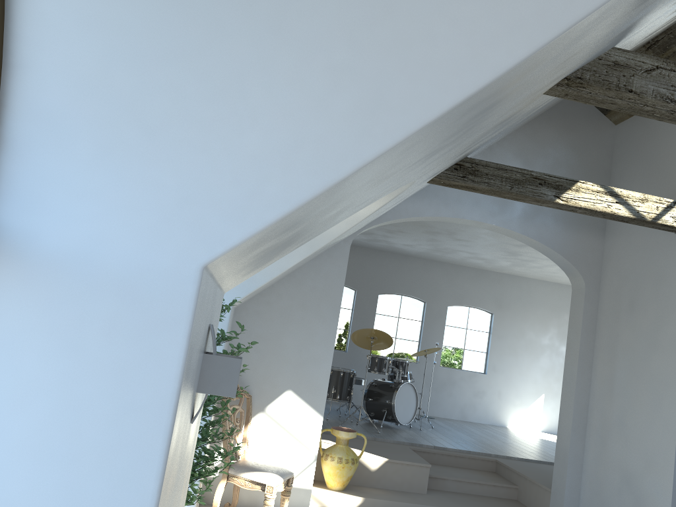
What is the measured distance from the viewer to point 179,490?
1.93 metres

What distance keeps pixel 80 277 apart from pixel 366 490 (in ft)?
18.2

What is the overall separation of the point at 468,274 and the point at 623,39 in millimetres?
8883

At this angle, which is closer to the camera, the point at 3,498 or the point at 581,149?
the point at 3,498

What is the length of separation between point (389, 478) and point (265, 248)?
5274 mm

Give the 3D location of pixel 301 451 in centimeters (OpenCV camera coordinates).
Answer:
(-35, 189, 559)

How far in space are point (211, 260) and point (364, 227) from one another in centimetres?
462

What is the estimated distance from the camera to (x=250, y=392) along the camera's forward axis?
18.3ft

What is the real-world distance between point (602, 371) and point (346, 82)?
5.59 meters

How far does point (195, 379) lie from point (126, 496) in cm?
51

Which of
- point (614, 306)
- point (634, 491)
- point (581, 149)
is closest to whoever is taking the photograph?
point (634, 491)

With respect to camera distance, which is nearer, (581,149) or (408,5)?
(408,5)

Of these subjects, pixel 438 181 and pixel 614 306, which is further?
pixel 614 306

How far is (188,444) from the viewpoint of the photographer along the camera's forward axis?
1.99m

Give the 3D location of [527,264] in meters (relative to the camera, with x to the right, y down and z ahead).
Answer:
(3.29, 0.19, 10.19)

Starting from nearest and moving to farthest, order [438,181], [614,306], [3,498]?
[3,498], [438,181], [614,306]

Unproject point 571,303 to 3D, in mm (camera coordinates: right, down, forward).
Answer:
(2577, 550, 6464)

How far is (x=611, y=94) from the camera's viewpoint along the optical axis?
2.91 meters

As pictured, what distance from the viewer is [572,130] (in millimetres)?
6433

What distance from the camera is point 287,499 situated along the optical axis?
5170mm

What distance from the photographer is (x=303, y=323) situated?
5.73 m

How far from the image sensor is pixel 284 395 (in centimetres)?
563

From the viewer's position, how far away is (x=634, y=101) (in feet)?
9.68
